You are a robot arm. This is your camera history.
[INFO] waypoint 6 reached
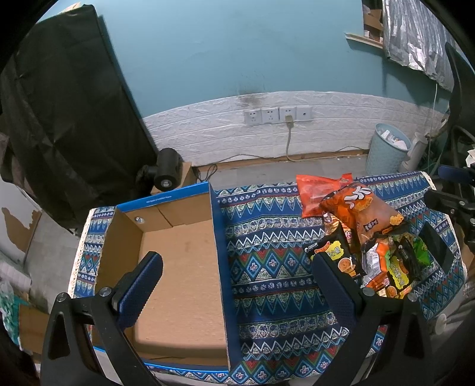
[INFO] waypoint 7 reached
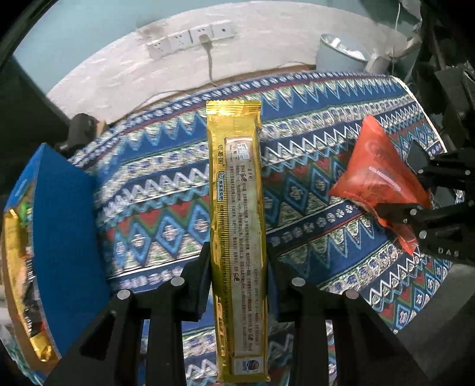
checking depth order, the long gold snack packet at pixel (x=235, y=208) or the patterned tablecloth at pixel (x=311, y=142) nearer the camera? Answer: That's the long gold snack packet.
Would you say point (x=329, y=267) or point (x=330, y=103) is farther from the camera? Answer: Farther: point (x=330, y=103)
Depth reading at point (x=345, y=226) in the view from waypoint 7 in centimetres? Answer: Depth: 19.2 centimeters.
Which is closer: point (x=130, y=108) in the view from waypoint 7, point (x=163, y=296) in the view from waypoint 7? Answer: Should be point (x=163, y=296) in the view from waypoint 7.
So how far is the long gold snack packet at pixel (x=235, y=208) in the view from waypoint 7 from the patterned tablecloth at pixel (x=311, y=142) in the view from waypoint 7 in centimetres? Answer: Approximately 18.1 centimeters.
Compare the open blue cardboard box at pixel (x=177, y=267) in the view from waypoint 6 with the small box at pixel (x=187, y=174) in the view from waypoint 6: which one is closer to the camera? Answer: The open blue cardboard box, it seems.
